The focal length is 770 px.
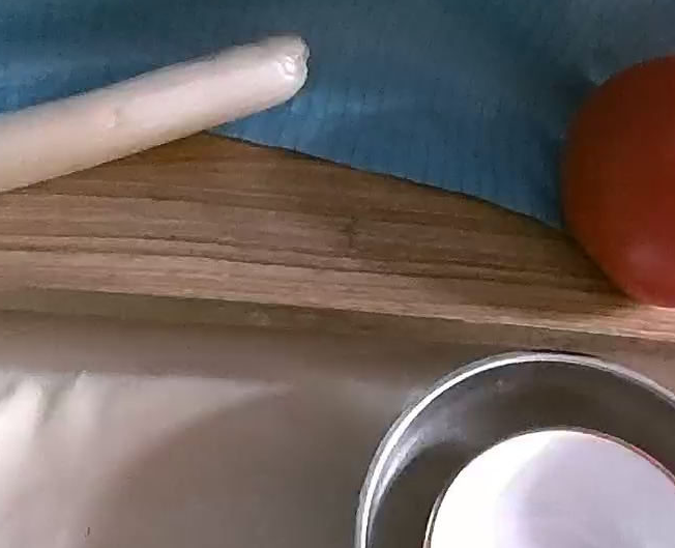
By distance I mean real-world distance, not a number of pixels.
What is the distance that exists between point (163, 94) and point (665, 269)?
0.458 ft

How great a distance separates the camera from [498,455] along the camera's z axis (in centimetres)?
20.5

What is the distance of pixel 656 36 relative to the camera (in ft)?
0.666

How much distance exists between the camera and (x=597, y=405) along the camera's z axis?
0.704 feet

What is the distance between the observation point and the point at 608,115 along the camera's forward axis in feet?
0.631

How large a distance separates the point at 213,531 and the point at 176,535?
1.1 cm

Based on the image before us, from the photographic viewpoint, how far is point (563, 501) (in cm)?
20.9

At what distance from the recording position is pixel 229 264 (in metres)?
0.199

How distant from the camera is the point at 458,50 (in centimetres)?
22.3

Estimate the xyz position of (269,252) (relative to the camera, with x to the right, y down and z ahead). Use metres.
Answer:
(-0.018, -0.006, 0.203)

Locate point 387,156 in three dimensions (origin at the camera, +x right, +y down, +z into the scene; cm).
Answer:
(1.4, -3.4, 22.5)

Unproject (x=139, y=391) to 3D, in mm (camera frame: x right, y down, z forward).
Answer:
(-63, 35, 238)

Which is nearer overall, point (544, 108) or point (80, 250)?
point (80, 250)

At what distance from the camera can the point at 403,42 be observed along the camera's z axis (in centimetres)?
22.2

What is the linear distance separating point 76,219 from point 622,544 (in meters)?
0.179

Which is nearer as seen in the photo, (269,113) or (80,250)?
(80,250)

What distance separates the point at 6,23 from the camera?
0.200 meters

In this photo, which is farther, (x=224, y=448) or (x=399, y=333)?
(x=224, y=448)

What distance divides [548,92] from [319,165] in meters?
0.071

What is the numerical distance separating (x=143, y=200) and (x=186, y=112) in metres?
0.026

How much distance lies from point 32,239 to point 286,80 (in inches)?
3.21
